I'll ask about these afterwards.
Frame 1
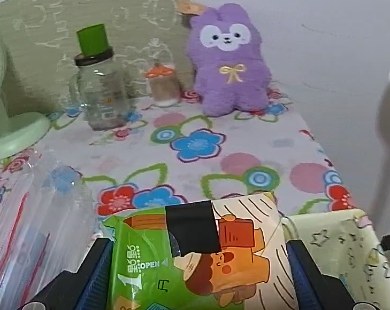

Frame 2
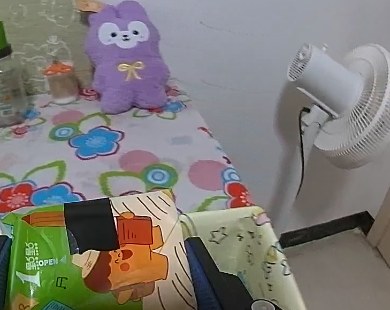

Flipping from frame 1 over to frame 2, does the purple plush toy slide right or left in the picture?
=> left
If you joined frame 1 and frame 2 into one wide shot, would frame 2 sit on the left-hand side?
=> no
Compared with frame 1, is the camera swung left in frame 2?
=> no
